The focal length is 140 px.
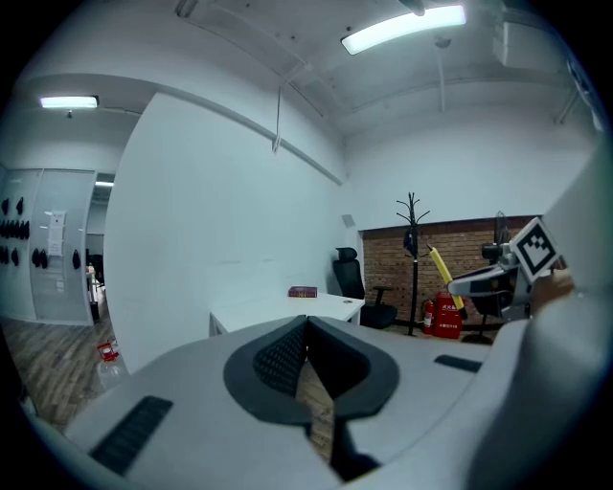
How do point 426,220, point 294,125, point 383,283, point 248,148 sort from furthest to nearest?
point 383,283
point 426,220
point 294,125
point 248,148

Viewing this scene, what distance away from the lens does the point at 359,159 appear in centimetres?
213.5

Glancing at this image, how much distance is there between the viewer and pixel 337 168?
2.011 m

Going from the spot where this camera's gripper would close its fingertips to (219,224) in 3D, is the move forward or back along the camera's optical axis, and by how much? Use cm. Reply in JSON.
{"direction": "forward", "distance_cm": 71.3}

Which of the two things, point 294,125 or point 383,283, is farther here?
point 383,283

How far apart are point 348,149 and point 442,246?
217.3 cm

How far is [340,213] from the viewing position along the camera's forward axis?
210.7 cm

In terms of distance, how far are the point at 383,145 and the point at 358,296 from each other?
7.663 feet

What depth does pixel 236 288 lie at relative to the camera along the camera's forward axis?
87.9cm

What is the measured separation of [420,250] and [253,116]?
2.488 metres

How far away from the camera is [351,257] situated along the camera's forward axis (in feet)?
5.847

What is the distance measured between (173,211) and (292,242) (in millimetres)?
928

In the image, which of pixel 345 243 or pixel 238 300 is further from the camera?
pixel 345 243

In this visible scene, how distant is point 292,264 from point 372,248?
145.7cm

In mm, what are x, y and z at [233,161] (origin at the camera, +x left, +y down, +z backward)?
(525, -601, -887)

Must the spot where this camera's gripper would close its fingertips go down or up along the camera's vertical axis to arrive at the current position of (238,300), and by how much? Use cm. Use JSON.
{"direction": "down", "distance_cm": 31.7}

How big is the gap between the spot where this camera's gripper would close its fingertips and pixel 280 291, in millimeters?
1128

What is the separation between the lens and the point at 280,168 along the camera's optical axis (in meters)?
1.233

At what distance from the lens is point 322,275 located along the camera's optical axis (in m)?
1.644

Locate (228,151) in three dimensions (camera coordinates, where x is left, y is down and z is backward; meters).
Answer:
(0.558, -0.668, -0.854)

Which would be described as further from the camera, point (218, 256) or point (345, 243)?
point (345, 243)

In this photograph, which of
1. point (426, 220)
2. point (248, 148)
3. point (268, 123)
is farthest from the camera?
point (426, 220)

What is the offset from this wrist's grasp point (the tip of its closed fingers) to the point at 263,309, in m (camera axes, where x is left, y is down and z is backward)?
(0.272, 0.346, -0.719)

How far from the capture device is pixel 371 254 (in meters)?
2.169

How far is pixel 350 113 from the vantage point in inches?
70.55

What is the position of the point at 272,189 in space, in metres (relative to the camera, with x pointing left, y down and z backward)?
(0.289, -0.474, -1.159)

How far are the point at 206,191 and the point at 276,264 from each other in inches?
28.64
